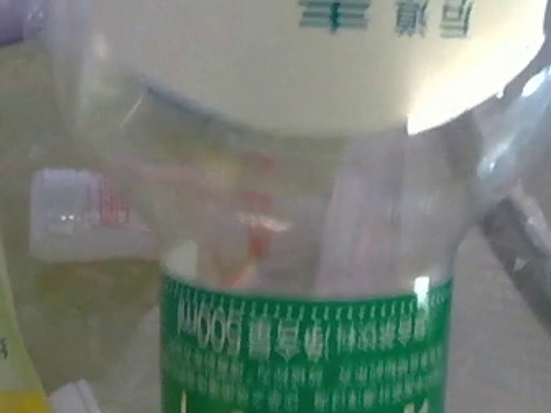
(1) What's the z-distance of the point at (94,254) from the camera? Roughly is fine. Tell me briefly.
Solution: The point at (94,254) appears at a camera distance of 39 centimeters.
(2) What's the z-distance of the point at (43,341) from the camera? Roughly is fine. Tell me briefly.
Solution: The point at (43,341) appears at a camera distance of 38 centimeters.
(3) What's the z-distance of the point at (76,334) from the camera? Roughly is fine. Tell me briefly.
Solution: The point at (76,334) appears at a camera distance of 39 centimeters.
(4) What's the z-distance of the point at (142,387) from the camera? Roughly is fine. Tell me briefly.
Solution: The point at (142,387) appears at a camera distance of 37 centimeters.
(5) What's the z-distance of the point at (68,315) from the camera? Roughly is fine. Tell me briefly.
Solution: The point at (68,315) appears at a camera distance of 39 centimeters.
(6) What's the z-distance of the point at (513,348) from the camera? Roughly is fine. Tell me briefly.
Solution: The point at (513,348) appears at a camera distance of 13 centimeters.
